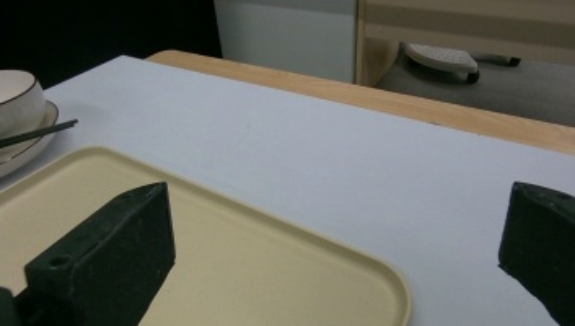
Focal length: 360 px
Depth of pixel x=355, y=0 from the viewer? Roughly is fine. 1.35 meters.
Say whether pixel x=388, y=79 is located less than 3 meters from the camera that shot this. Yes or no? yes
